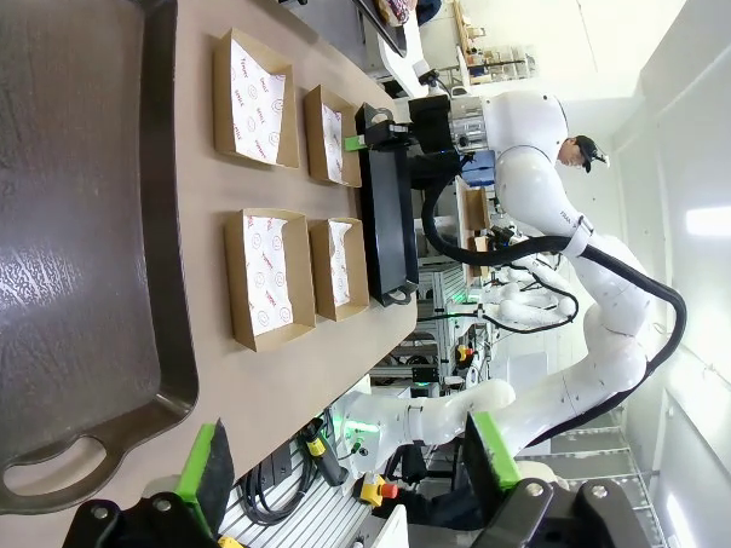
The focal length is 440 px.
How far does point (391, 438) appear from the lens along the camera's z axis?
100.5cm

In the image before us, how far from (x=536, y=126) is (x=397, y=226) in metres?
0.437

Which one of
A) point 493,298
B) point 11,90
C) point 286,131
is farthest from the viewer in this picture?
point 493,298

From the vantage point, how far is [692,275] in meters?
2.767

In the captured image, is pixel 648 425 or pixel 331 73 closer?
pixel 331 73

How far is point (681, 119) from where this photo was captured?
2.626 metres

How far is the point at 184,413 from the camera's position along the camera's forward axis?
32.6 centimetres

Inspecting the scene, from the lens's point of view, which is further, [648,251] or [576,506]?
[648,251]

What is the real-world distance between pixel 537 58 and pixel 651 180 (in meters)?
1.711

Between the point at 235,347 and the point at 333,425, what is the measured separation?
56.5 centimetres

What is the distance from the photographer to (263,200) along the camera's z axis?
51.9 cm

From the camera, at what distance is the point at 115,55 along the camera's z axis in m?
0.291

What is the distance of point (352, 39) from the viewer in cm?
282.4

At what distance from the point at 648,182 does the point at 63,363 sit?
4434mm

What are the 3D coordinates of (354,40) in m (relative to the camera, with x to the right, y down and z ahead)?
(-0.075, -1.660, 2.822)

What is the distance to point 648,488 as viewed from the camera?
339.3 centimetres

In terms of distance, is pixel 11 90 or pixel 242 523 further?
pixel 242 523

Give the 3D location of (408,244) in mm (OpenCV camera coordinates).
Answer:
(103, -70, 1048)

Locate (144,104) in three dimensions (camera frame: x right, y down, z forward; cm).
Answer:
(-18.6, -14.5, 32.2)

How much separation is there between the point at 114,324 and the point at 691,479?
12.953ft

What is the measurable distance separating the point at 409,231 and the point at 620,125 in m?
4.139

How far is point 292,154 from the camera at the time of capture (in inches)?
21.38

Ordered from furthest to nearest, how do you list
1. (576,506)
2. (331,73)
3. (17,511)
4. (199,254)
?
(331,73) → (199,254) → (17,511) → (576,506)
